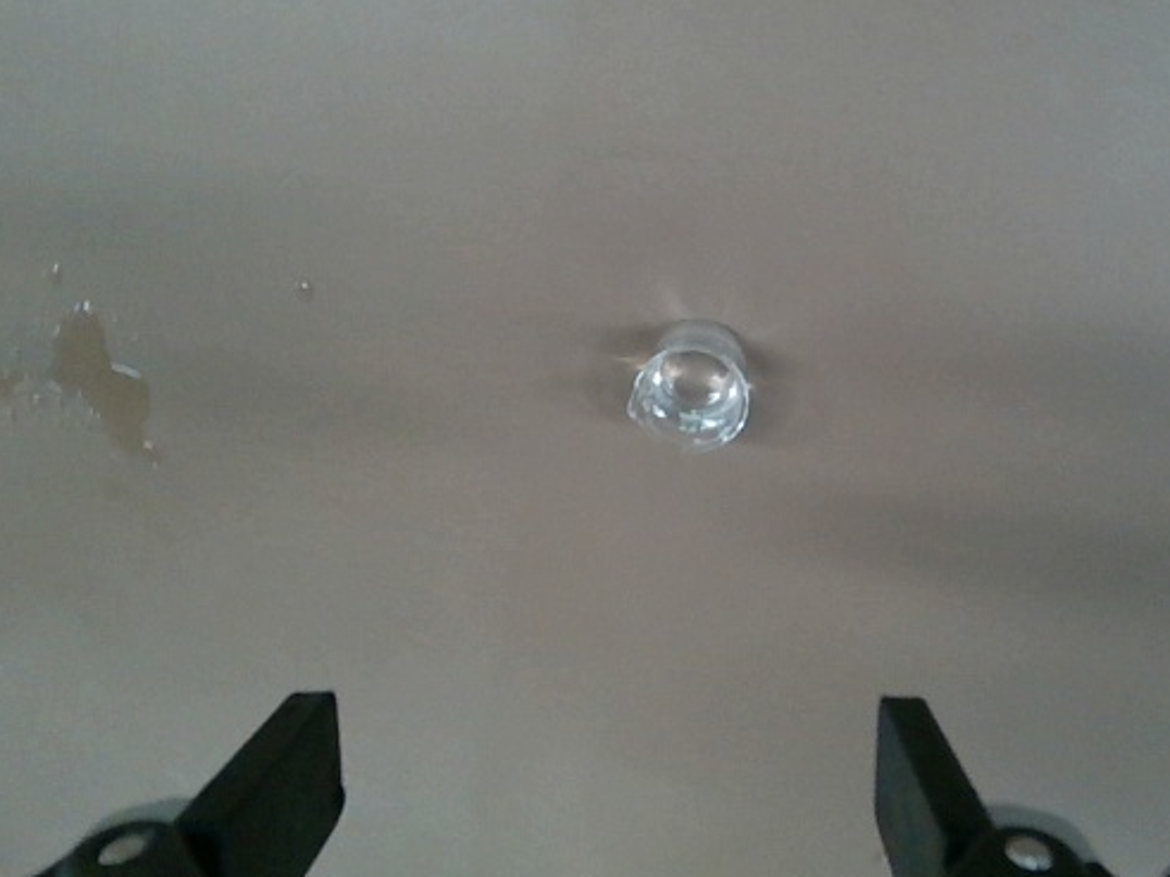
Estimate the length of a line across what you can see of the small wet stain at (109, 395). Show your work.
True size ≈ 7.7 cm
Opposite edges: (59, 324), (149, 451)
Size in the image = √((149 - 59)² + (451 - 324)²) = 156 px
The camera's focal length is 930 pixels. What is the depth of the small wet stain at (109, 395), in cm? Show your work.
Depth = focal length × true size / size in the image = 930 × 7.7 / 156 = 45.9 cm
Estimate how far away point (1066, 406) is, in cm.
43.3
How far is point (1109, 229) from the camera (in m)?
0.41
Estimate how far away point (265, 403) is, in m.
0.47
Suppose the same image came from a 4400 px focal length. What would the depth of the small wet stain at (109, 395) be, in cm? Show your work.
Depth = focal length × true size / size in the image = 4400 × 7.7 / 156 = 217.2 cm
